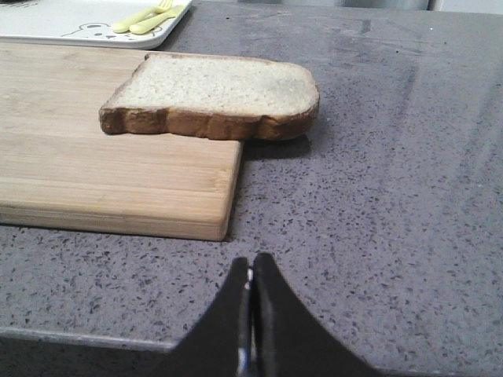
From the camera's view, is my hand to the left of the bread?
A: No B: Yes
A
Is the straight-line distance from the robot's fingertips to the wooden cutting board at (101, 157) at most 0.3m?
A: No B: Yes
B
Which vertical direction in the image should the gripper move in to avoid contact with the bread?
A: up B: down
B
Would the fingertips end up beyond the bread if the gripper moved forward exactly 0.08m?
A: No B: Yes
A
